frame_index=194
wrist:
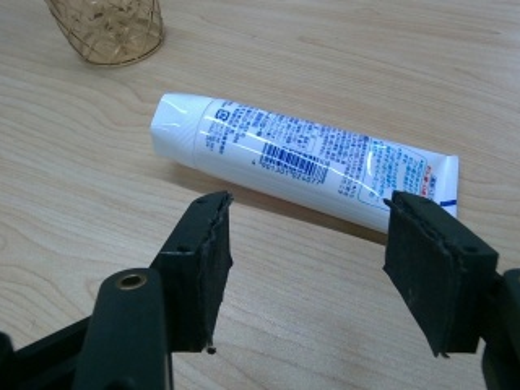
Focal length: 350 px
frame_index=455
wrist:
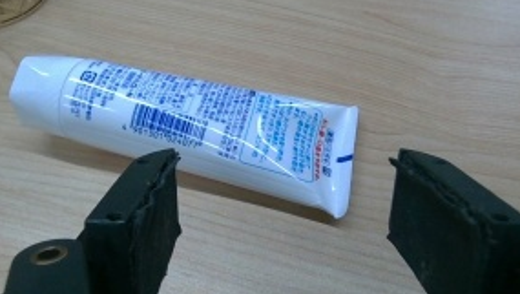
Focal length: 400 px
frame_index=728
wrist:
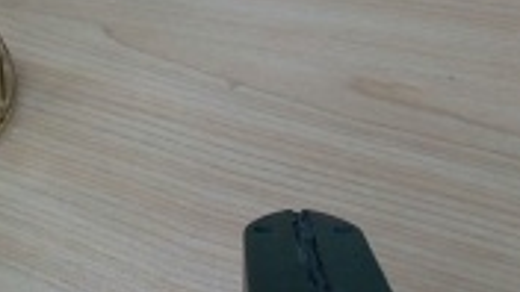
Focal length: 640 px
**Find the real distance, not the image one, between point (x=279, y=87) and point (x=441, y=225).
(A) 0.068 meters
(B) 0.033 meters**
A

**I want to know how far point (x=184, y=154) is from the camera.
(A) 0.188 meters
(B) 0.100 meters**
A

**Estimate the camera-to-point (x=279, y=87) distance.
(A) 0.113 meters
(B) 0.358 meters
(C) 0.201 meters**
C

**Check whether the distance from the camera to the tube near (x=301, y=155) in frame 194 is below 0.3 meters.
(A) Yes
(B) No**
A

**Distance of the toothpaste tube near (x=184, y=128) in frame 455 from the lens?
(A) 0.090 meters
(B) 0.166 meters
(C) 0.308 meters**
B

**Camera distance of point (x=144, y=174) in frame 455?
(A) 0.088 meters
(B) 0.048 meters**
A

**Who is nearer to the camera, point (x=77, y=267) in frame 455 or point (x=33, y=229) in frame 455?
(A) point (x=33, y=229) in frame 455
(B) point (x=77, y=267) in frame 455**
B

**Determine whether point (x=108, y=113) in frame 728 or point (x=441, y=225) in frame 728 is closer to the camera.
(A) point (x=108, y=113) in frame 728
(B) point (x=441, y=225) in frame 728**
B

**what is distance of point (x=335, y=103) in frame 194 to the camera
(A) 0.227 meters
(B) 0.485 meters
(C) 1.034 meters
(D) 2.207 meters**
A

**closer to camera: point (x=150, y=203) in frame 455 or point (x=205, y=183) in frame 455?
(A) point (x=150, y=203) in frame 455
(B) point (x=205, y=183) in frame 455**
A

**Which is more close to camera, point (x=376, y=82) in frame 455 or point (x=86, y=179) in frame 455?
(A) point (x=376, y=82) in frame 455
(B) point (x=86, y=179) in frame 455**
B

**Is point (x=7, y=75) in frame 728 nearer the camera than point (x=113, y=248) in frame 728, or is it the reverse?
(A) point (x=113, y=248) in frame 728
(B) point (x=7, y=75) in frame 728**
A

